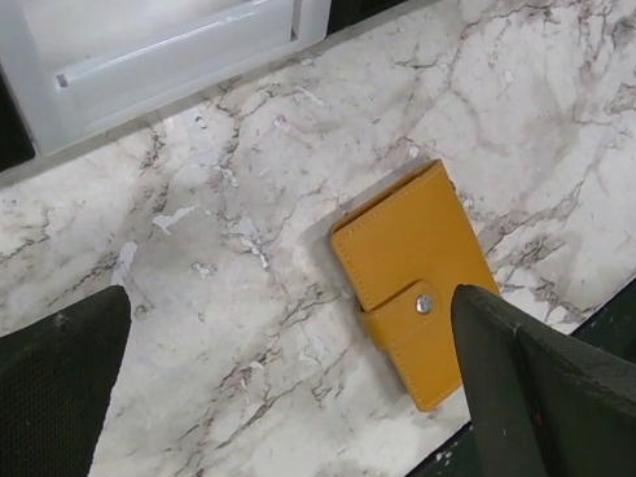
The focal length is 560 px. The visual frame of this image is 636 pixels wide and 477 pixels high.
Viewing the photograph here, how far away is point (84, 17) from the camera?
0.217 metres

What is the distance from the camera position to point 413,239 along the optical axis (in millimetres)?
276

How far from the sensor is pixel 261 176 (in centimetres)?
25.3

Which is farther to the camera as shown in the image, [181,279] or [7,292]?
[181,279]

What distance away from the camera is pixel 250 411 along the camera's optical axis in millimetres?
256

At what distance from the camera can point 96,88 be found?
0.181 meters

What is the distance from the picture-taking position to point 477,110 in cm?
31.2

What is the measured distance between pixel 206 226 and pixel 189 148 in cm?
3.4

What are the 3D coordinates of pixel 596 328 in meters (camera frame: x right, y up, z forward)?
(0.182, -0.059, 0.366)

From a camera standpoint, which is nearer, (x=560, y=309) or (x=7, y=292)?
(x=7, y=292)

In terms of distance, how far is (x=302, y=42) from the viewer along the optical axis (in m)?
0.227

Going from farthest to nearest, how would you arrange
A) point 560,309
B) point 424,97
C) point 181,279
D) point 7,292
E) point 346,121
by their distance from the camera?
point 560,309 > point 424,97 > point 346,121 > point 181,279 > point 7,292

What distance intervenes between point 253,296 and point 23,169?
10.7 centimetres

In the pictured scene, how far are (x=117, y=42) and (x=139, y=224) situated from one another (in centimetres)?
7.4

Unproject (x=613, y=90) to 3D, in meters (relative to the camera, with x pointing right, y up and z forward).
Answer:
(0.194, 0.098, 0.365)

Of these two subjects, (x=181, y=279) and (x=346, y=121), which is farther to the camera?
(x=346, y=121)

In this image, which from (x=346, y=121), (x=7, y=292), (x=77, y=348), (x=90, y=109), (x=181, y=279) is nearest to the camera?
(x=77, y=348)

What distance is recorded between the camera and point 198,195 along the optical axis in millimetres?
241

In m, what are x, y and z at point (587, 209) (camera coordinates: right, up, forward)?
(0.172, 0.019, 0.358)

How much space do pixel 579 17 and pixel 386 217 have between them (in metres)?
0.202

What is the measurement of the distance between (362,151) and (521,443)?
193mm

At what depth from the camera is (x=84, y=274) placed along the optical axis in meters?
0.221

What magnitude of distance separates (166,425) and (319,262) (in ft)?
0.324
